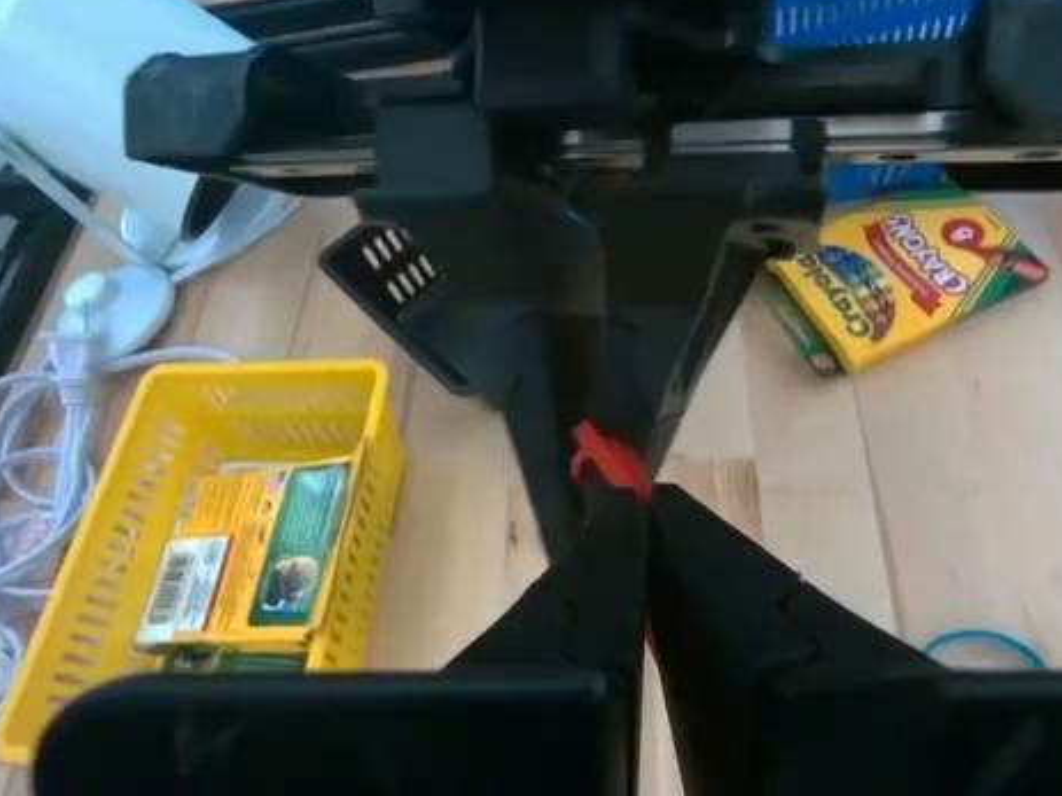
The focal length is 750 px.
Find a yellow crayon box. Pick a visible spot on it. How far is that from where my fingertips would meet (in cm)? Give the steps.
Where the fingertips would meet: at (651, 519), depth ≈ 11.0 cm
Yellow crayon box: at (916, 260), depth ≈ 32.9 cm
Ahead = object depth − fingertip depth = 32.9 − 11.0 = 21.9 cm
Right of the fingertips ≈ 13.8 cm
Down from the fingertips ≈ -7.7 cm
Straight-line distance = √(ahead² + right² + down²) = √(21.9² + 13.8² + (-7.7)²) = 27.0 cm
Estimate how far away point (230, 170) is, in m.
0.148
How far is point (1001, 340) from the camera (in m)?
0.315
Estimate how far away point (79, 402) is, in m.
0.370
